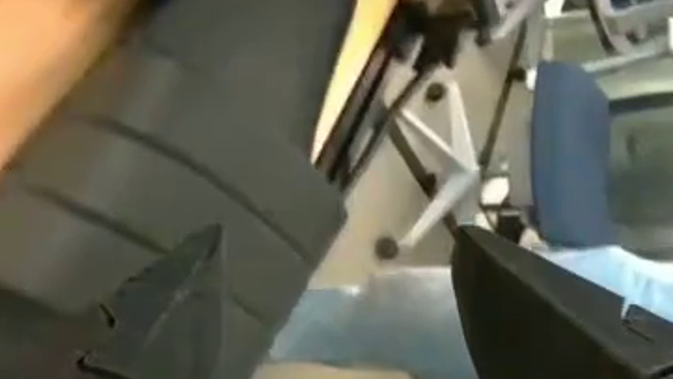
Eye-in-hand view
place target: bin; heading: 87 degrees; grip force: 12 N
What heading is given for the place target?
87 degrees
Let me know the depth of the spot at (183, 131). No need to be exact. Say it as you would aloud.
seventeen centimetres
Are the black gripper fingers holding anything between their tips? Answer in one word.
No
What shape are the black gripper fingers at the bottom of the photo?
Pointed, roughly triangular wedges
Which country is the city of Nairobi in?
Kenya
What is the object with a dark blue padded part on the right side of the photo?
It looks like an office chair with a dark blue seat.
